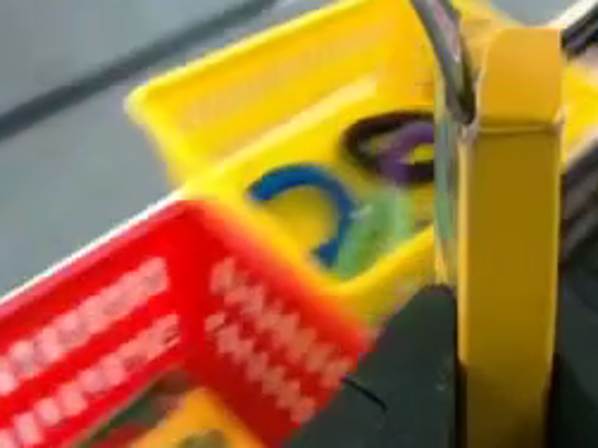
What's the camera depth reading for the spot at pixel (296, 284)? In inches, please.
It's about 9.2 inches away.

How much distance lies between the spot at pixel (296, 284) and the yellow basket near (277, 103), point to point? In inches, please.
That's roughly 4.5 inches.

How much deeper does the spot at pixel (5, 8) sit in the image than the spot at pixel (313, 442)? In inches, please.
The gap is 79.2 inches.

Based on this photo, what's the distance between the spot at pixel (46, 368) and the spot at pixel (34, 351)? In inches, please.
Somewhere around 0.3 inches.

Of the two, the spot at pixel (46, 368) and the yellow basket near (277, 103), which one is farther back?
The yellow basket near (277, 103) is further.

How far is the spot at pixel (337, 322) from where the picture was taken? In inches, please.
9.0 inches, roughly.

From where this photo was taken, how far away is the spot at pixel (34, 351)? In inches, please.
Around 9.7 inches.

